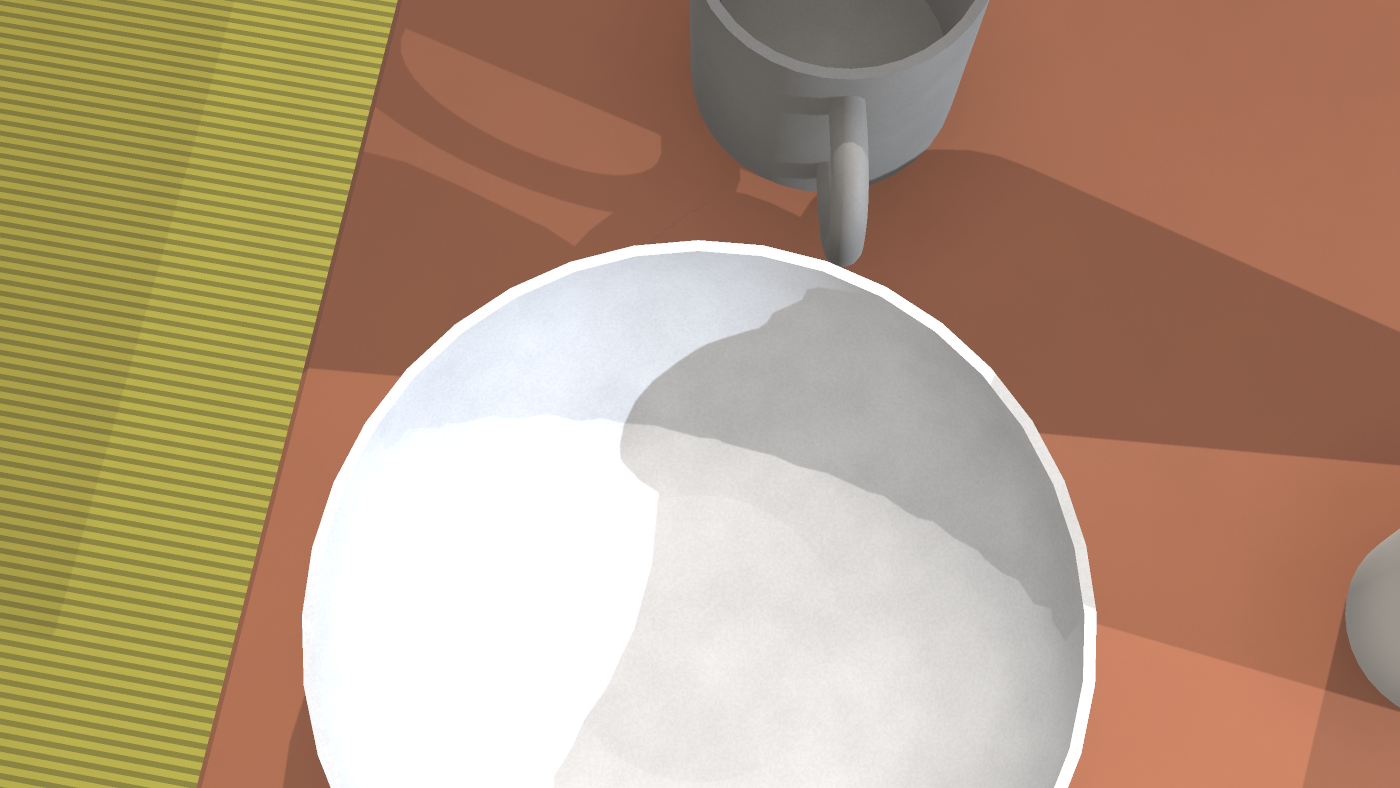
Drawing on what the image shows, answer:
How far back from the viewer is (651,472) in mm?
442

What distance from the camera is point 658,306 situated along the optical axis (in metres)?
0.426

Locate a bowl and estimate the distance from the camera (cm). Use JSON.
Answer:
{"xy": [699, 547], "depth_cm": 43.8}

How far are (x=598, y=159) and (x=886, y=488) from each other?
133 millimetres

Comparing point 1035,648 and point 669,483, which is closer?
point 1035,648

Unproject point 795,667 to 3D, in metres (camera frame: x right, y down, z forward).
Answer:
(0.026, 0.075, 0.429)

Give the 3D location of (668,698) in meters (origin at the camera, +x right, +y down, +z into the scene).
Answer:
(-0.009, 0.083, 0.427)

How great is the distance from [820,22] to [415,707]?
0.236 meters

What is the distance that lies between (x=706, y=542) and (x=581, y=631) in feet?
0.140

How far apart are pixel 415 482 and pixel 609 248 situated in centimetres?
9.6

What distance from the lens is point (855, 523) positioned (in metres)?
0.438

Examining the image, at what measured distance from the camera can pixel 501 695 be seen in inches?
16.72

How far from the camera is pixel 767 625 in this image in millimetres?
432

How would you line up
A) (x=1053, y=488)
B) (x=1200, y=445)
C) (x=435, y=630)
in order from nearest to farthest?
(x=1053, y=488) → (x=435, y=630) → (x=1200, y=445)

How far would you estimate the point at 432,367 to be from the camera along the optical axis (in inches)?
15.84

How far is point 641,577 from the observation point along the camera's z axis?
0.436 meters

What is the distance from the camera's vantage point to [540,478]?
0.437 m

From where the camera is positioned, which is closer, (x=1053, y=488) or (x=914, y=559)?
(x=1053, y=488)
